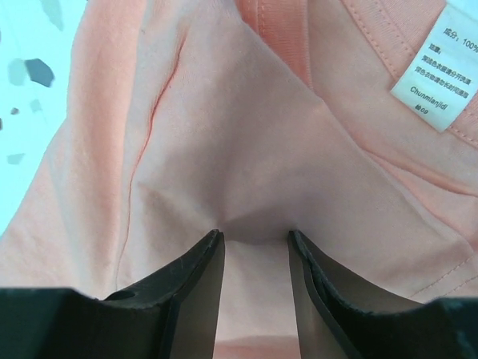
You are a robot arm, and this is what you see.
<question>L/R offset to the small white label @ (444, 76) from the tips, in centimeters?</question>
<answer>Just about 7.0 cm right.</answer>
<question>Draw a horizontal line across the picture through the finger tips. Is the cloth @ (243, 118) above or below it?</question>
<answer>The cloth @ (243, 118) appears above the finger tips in the picture.</answer>
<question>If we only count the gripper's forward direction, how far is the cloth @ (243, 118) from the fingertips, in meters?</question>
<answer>Estimated 0.023 m.</answer>
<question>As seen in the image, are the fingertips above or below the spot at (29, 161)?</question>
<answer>In the image, the fingertips are below the spot at (29, 161).</answer>
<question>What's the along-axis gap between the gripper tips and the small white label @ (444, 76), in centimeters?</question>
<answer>Roughly 2.6 cm ahead of the tips.</answer>
